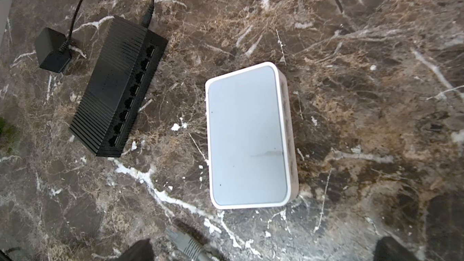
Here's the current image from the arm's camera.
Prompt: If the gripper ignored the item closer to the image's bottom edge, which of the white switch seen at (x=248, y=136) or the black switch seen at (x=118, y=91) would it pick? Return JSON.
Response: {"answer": "the black switch"}

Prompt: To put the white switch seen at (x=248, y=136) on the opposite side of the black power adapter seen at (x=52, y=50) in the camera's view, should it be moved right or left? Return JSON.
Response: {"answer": "left"}

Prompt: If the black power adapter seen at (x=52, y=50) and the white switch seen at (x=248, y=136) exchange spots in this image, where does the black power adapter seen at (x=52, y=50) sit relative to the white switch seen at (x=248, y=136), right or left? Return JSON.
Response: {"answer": "right"}

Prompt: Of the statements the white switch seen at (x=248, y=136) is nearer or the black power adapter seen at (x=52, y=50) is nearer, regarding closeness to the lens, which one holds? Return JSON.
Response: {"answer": "the white switch is nearer"}

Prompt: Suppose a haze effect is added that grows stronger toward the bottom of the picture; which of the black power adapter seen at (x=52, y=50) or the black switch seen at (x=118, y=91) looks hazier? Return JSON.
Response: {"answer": "the black switch"}

